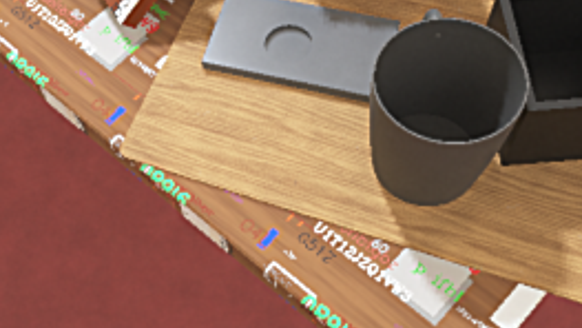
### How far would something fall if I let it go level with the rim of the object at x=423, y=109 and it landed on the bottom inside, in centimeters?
9.5 cm

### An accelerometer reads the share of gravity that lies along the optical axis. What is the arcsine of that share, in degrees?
60 deg

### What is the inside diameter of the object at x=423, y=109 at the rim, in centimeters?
9.1 cm

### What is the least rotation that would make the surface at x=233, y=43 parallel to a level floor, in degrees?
0 deg

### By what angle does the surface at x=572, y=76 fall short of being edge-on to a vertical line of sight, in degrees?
90 deg

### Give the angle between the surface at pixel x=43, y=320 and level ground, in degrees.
0 deg

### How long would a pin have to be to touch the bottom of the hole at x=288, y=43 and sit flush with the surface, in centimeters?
0.5 cm

